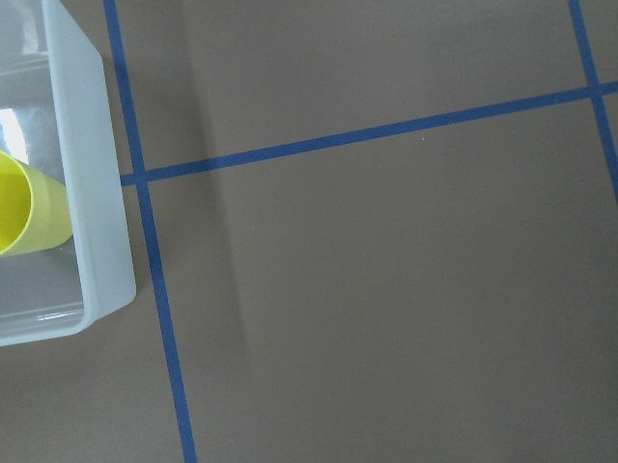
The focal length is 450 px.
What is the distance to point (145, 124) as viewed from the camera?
0.386m

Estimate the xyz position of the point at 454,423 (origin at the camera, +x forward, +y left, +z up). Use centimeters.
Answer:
(37.6, -12.1, -15.9)

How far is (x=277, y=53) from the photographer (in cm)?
39.0

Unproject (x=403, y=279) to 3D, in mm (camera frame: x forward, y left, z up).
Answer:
(382, -80, -38)

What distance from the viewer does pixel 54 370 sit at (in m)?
0.373

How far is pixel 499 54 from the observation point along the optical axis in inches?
15.48

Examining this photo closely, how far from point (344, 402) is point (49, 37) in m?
0.345

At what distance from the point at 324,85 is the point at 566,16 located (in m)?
0.224

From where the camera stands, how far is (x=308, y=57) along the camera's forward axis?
1.282 ft

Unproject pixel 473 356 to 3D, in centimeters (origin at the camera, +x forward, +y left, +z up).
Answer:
(37.9, -13.8, -10.3)

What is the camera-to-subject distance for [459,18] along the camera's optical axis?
0.394m

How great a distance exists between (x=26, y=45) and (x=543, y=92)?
45.0 centimetres

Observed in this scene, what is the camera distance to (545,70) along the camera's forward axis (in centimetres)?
39.3

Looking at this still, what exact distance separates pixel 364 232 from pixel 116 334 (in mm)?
225

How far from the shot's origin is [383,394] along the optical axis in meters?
0.376

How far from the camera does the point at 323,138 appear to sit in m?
0.387

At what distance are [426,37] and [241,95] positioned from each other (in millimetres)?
169

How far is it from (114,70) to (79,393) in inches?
10.84
